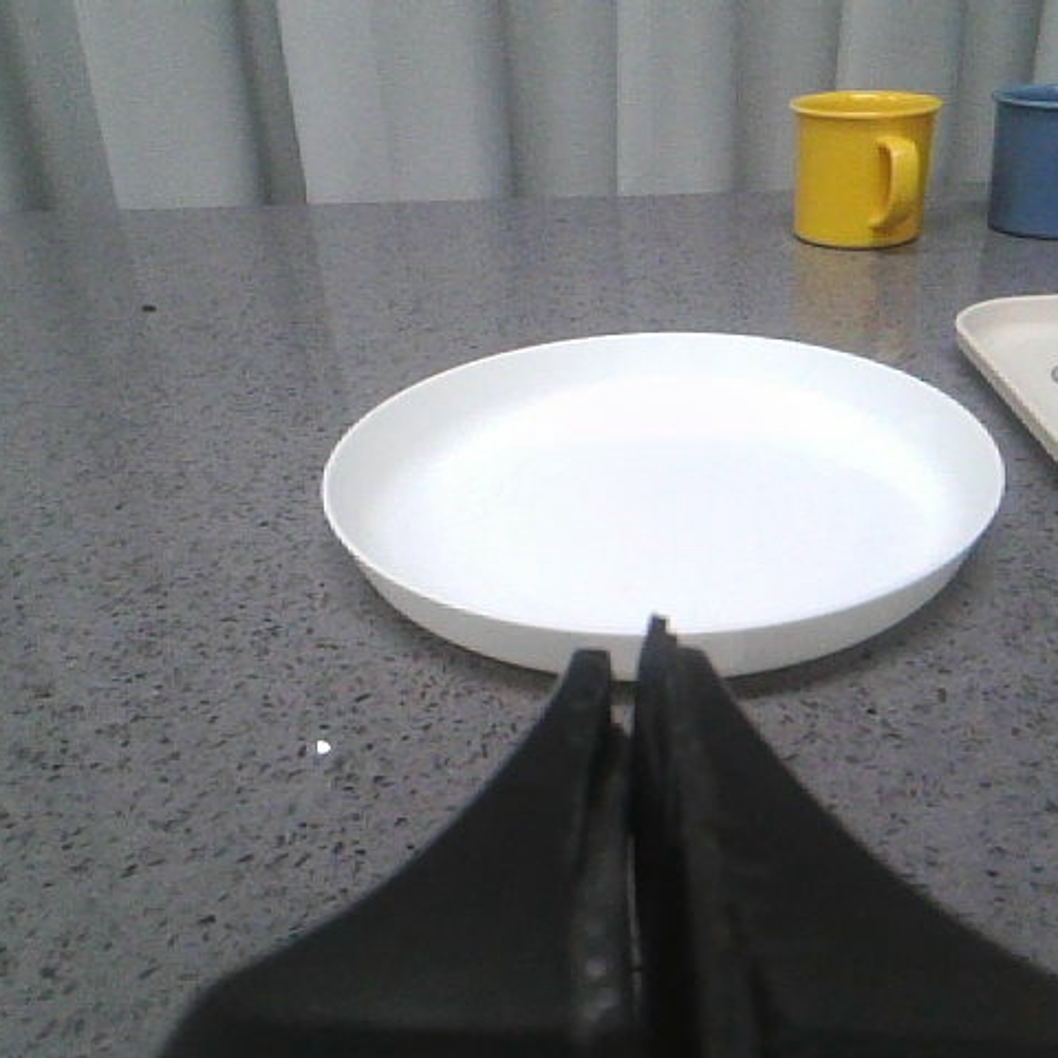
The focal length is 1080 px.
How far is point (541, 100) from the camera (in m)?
0.676
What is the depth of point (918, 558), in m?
0.275
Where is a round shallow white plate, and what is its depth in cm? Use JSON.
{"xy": [765, 494], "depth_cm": 31.4}
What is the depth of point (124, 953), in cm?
17.9
